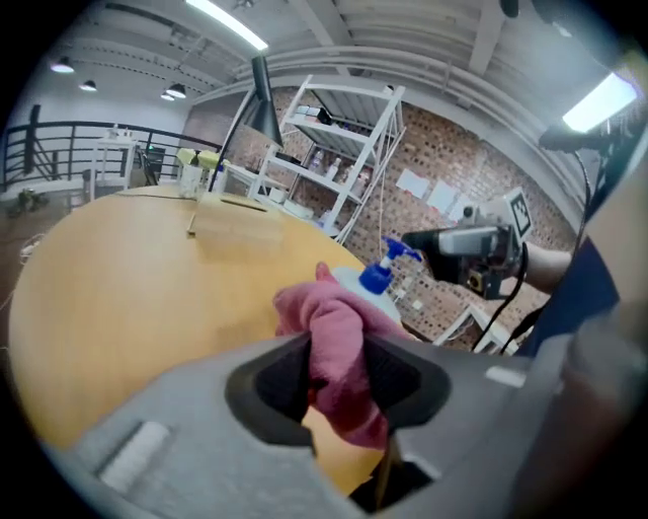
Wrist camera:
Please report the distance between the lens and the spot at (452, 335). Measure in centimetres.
Somewhere near 136.2 centimetres.

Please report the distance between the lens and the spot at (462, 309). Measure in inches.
51.9 inches from the camera.

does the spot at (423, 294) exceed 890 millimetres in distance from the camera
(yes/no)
Yes.

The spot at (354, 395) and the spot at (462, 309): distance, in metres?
roughly 1.959 metres

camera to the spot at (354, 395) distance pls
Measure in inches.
3.0 inches, roughly.

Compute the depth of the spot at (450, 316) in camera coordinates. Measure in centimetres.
138.3 centimetres.

